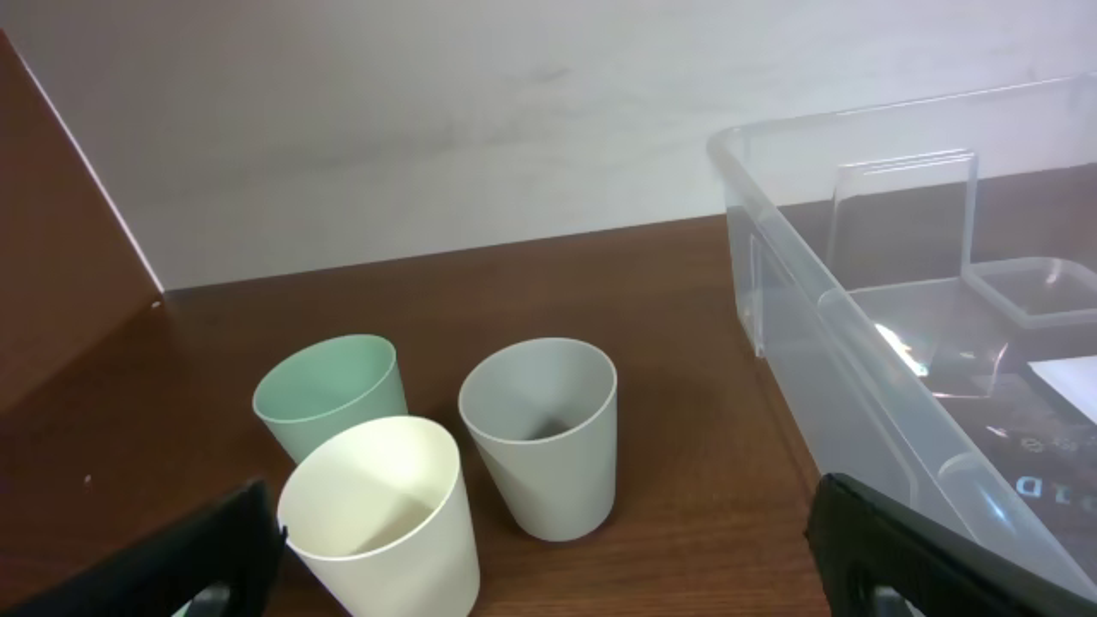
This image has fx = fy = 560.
Input: If the wrist camera were aimed at the mint-green cup at [333, 388], which way should it pan to aim at the white cup at [539, 391], right or left?
Output: right
Input: If you stood in front of the camera looking at it, would the container at [912, 206] be on your left?
Output: yes
Input: With x increasing rightward, is the step dx from the mint-green cup at [333, 388] to the image centre positive?
Output: yes
